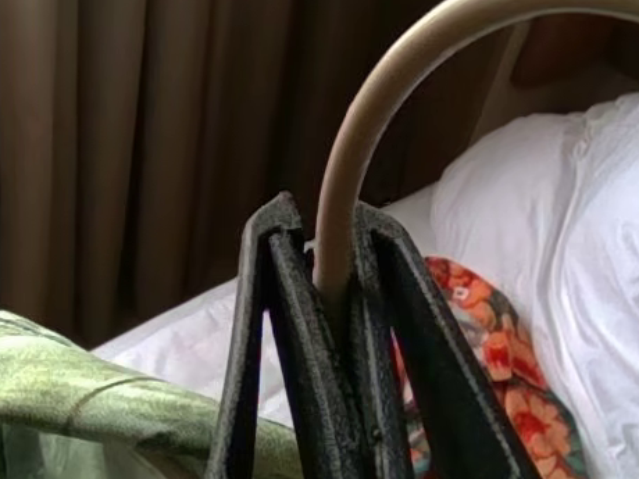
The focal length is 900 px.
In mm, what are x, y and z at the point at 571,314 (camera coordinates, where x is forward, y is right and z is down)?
(1118, 308, 93)

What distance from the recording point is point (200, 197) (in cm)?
201.6

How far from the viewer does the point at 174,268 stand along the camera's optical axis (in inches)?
79.24

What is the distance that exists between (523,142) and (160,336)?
0.614m

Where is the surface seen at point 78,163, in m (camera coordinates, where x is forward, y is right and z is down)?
(1.809, -0.497, -0.156)

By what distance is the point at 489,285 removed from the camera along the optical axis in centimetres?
120.6

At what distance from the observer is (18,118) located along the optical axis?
5.400 feet

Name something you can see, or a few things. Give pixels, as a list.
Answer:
- hanger (617, 10)

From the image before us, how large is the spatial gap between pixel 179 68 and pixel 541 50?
2.273 feet

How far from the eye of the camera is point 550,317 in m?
1.148

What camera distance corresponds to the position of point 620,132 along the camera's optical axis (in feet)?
3.975

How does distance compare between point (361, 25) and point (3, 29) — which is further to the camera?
point (361, 25)

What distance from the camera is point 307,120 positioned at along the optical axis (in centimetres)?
214.4

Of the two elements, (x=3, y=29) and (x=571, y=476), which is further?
(x=3, y=29)

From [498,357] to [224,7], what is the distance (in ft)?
3.450

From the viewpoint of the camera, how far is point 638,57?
1.680m

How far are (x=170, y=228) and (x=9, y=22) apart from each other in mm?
569
